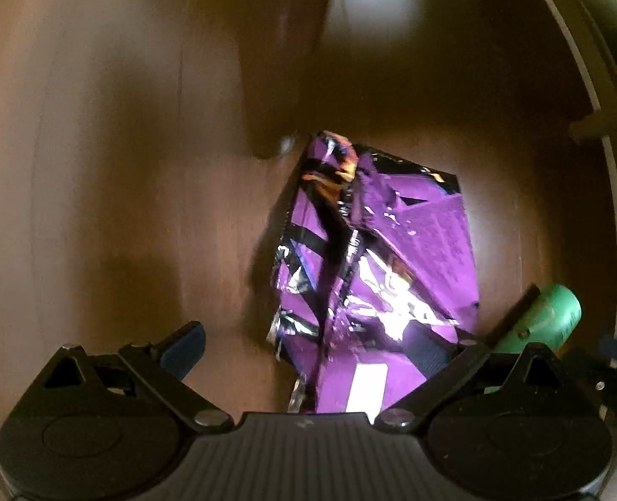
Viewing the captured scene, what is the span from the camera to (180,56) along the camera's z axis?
0.209 metres

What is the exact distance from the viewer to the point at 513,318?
0.241 metres

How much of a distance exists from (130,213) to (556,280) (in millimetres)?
390

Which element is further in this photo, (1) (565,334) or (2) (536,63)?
(2) (536,63)

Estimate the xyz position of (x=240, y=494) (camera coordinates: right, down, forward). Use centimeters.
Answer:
(-1.1, 3.9, 3.9)

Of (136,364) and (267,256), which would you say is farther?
(267,256)

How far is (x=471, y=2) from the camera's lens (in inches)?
9.57

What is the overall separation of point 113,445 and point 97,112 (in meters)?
0.258

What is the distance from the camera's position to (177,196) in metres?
0.212

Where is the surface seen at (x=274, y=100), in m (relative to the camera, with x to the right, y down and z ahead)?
(-0.026, -0.114, 0.221)

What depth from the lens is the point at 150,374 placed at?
7.4cm

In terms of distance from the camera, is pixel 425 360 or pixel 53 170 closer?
pixel 425 360

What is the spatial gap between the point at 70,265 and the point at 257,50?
0.232m

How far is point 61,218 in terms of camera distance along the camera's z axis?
0.199 m

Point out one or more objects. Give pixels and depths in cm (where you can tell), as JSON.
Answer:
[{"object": "crumpled purple snack bag", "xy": [375, 271]}, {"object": "pale baseboard", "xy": [595, 94]}, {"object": "green bottle", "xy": [549, 322], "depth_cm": 19.3}]

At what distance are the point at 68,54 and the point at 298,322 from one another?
12.74 inches

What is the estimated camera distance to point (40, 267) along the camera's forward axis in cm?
19.7

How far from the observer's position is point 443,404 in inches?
2.53
